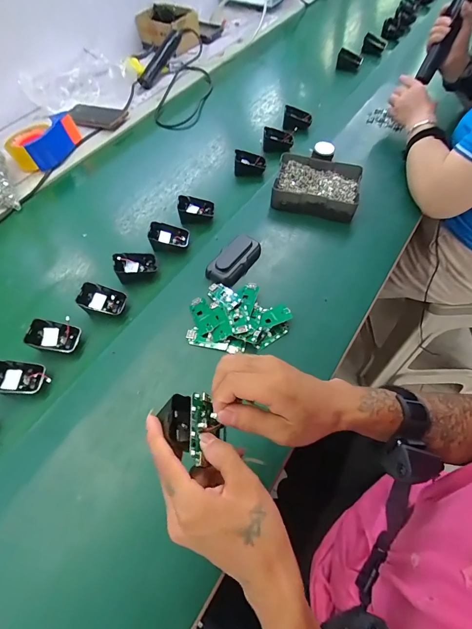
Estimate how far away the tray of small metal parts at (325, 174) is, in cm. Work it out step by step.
Edges: (273, 183), (359, 197)
Physical span ≈ 16.6 cm
Span in pixels = sqrt((359 - 273)^2 + (197 - 183)^2) = 87 px
Focal length ≈ 340 px
Distance from the camera = focal length * physical span / span in pixels = 340 * 16.6 / 87 = 64.9 cm
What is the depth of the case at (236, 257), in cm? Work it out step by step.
Edges: (253, 239), (214, 282)
Physical span ≈ 9.9 cm
Span in pixels = sqrt((253 - 214)^2 + (282 - 239)^2) = 58 px
Distance from the camera = focal length * physical span / span in pixels = 340 * 9.9 / 58 = 58.0 cm
